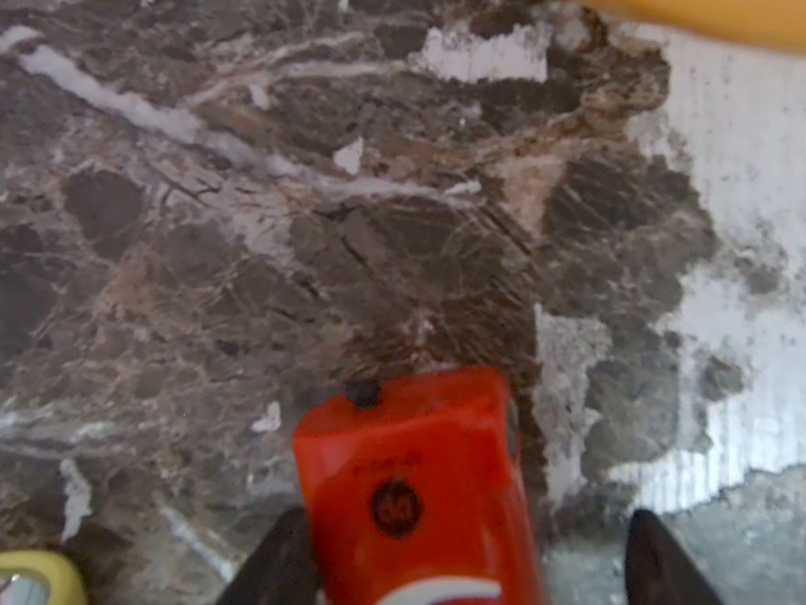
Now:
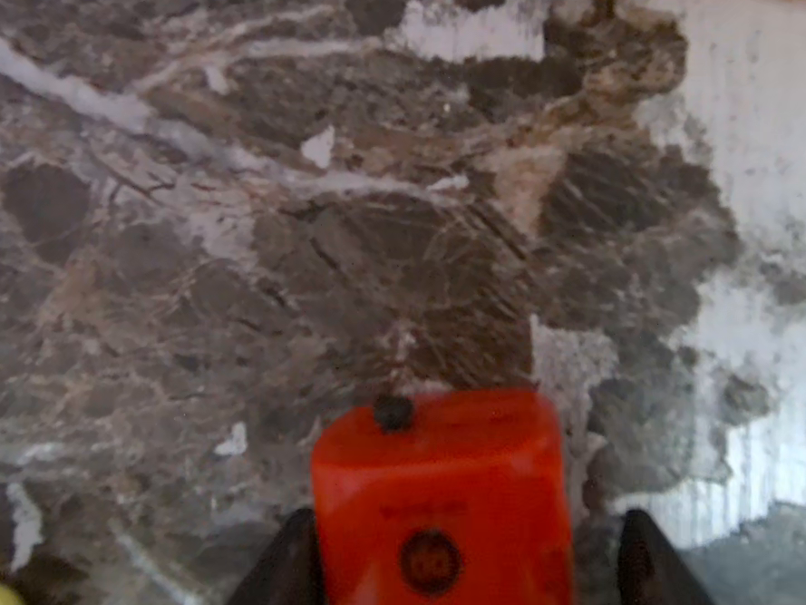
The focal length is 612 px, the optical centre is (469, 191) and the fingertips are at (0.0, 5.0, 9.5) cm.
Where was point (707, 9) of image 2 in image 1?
[687, 38]
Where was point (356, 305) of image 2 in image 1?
[381, 295]
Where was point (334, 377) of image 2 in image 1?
[360, 360]
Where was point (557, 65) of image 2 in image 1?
[558, 86]
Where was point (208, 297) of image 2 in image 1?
[248, 288]
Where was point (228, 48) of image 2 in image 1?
[270, 69]
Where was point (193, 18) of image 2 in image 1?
[240, 43]
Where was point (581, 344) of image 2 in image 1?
[579, 329]
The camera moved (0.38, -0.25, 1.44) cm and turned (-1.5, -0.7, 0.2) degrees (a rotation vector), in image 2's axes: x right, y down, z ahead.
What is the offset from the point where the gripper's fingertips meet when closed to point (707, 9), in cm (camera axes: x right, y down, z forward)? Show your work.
Match in image 1: (687, 38)
Lens distortion: small, but non-square pixels can throw off triangulation
Depth ≈ 9.5 cm
Right of the camera = (x - centre x) * depth / focal length = (707 - 469) * 9.5 / 612 = 3.7 cm
Down from the camera = (y - centre y) * depth / focal length = (9 - 191) * 9.5 / 612 = -2.8 cm
From the fingertips = (right, down, depth) - fingertips = (3.7, -2.8, 9.5) - (0.0, 5.0, 9.5) = (3.7, -7.8, 0.0) cm
Between the fingers? no
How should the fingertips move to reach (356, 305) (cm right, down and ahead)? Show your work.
Match in image 1: (381, 295)
Lens distortion: small
With the camera's turn undone = (381, 295) rotated by (1.5, 0.7, -0.2) degrees = (389, 279)
Disparity in x = 389 - 356 = 33 px
Pixels from centre = 389 - 469 = -80 px
Depth = (focal length * move right - pixels from centre * move ahead) / disparity = (612 * 0.38 - (-80) * 1.44) / 33 = (232.56 - (-115.2)) / 33 = 347.76 / 33 = 10.5 cm
Right of the camera ≈ -1.9 cm
Down from the camera ≈ 1.8 cm
From the fingertips = (right, down, depth) - fingertips = (-1.9, 1.8, 10.5) - (0.0, 5.0, 9.5) = (-1.9, -3.2, 1.0) cm
Between the fingers? no
